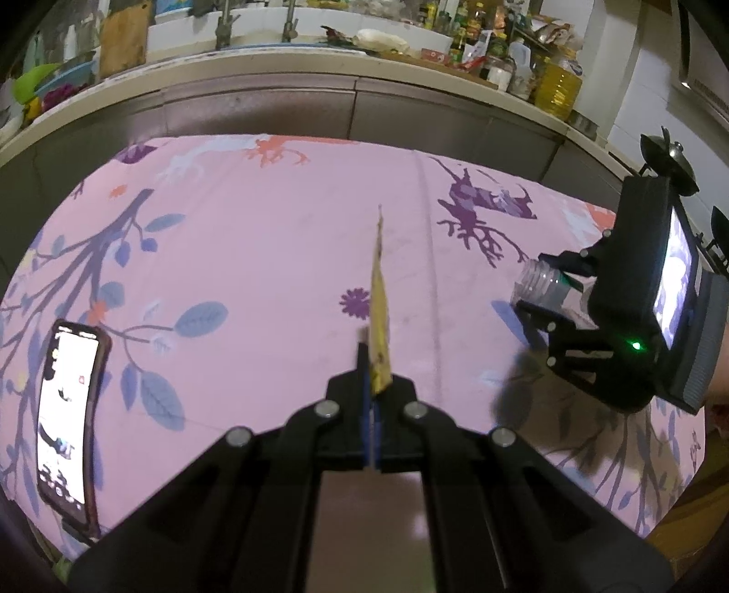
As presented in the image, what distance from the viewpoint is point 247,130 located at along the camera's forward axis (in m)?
0.434

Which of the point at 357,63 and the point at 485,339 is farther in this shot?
the point at 357,63

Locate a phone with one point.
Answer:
[69,420]

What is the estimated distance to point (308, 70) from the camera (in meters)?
0.385

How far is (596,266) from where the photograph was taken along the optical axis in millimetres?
159

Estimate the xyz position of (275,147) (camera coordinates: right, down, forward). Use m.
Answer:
(-0.128, -0.194, 0.339)

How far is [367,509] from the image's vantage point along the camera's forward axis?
0.388ft

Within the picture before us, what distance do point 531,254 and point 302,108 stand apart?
460 mm

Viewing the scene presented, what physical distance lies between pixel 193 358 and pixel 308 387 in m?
0.078

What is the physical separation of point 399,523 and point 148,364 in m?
0.183

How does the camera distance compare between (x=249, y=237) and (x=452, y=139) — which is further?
(x=452, y=139)

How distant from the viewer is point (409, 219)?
0.271 meters

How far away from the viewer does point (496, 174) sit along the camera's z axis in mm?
409

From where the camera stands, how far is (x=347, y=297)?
0.201 meters

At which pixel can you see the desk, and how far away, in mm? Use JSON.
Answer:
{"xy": [255, 256], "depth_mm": 211}

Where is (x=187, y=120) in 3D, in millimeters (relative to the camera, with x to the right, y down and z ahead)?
(-332, -307, 366)

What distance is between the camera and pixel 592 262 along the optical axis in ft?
0.537

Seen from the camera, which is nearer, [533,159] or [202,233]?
[202,233]

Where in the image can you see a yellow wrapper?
(381, 319)

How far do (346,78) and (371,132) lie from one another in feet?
0.454
